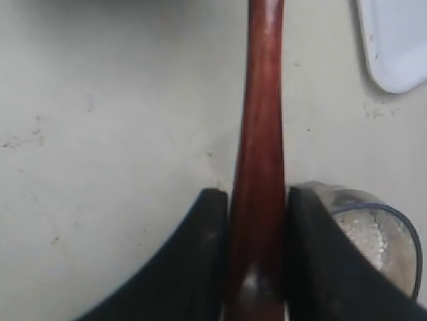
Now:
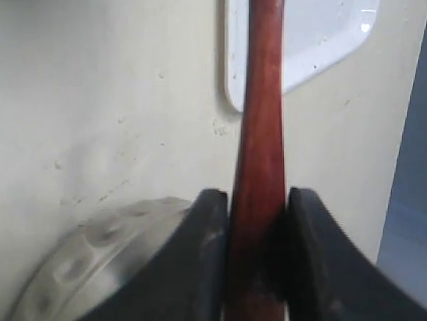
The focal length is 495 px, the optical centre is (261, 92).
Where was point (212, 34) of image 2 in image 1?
[347, 17]
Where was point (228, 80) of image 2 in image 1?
[370, 62]
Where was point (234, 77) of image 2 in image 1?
[375, 58]
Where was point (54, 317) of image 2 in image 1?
hidden
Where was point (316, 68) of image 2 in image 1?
out of view
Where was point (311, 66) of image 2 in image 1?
out of view
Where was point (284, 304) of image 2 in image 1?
on the gripper
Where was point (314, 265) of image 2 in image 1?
on the gripper
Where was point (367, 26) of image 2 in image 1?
out of view
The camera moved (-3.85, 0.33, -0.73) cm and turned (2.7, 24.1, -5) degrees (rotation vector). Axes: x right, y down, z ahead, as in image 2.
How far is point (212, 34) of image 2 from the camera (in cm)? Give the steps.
Same point in image 1: (347, 17)
Lens distortion: small
With the camera's turn undone = (347, 17) rotated by (-2.7, -24.1, 5) degrees = (141, 39)
Shift in x = 141 - 212 = -71 px
Pixels from centre = 141 - 261 = -120 px
Depth = (focal length * move right - pixels from centre * move ahead) / shift = (495 * (-3.85) - (-120) * (-0.73)) / (-71) = (-1905.75 - 87.6) / (-71) = -1993.35 / (-71) = 28.1 cm
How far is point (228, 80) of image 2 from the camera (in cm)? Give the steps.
Same point in image 1: (370, 62)
Lens distortion: small
With the camera's turn undone = (370, 62) rotated by (-2.7, -24.1, 5) degrees = (160, 86)
Shift in x = 160 - 228 = -68 px
Pixels from centre = 160 - 261 = -101 px
Depth = (focal length * move right - pixels from centre * move ahead) / shift = (495 * (-3.85) - (-101) * (-0.73)) / (-68) = (-1905.75 - 73.73) / (-68) = -1979.48 / (-68) = 29.1 cm
